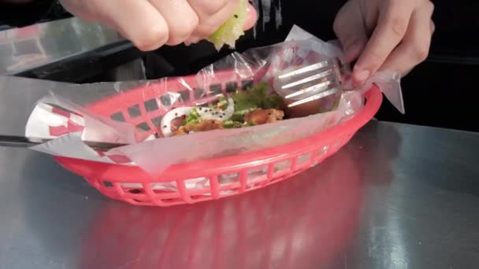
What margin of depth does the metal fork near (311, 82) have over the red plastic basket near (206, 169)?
101 mm
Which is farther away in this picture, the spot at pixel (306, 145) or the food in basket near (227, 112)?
the food in basket near (227, 112)
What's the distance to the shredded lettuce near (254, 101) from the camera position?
488 mm
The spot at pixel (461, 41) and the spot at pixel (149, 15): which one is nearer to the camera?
the spot at pixel (149, 15)
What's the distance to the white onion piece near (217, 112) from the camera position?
482 mm
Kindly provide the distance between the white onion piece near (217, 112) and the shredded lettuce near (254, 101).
32 mm
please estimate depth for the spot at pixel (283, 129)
383 mm
